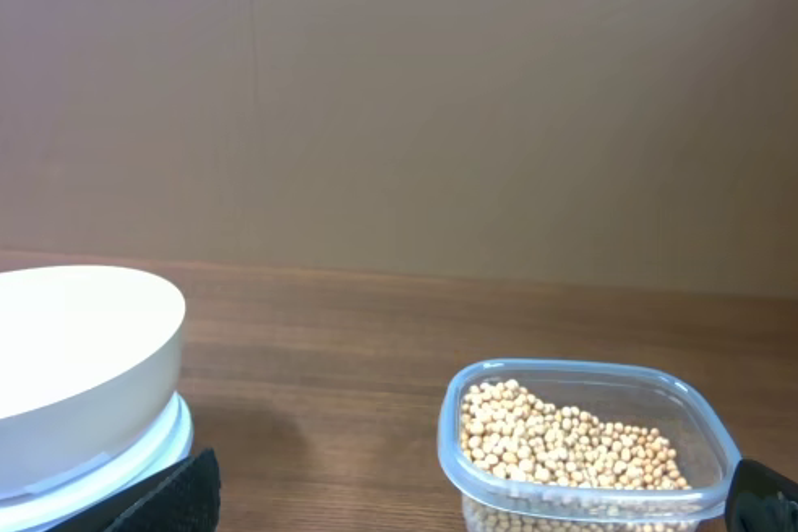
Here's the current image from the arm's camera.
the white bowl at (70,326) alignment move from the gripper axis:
left by 270 millimetres / down by 94 millimetres
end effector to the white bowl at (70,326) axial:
231 millimetres
